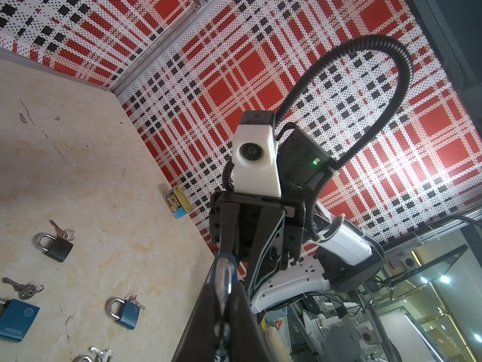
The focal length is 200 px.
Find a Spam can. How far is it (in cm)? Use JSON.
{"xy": [180, 205], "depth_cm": 68.6}
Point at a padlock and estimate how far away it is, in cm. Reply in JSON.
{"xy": [11, 327], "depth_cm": 25.0}
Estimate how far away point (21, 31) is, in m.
0.48
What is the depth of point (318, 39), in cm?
66.5
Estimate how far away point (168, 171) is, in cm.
84.8
